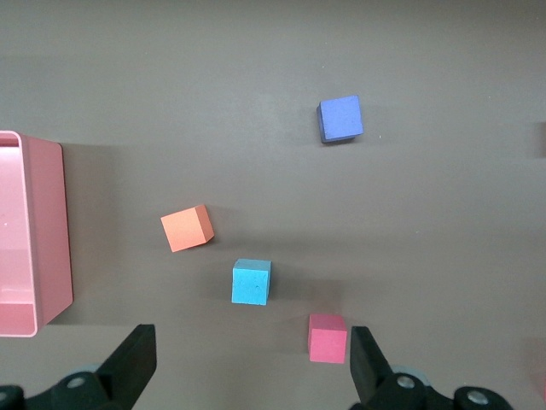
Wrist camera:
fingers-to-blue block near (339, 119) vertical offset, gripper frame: 168 mm up.
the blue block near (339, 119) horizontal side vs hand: Right.
